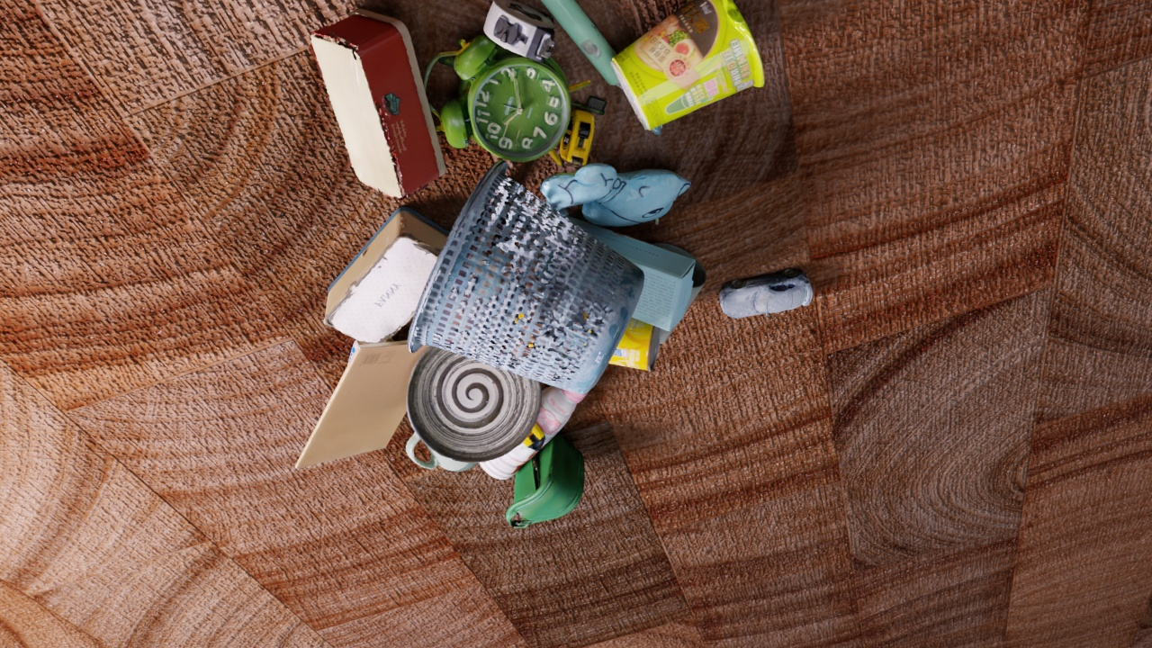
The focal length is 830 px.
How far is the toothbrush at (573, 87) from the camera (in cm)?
86.3
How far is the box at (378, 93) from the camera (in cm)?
81.0
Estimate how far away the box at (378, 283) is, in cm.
98.1
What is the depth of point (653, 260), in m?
0.942
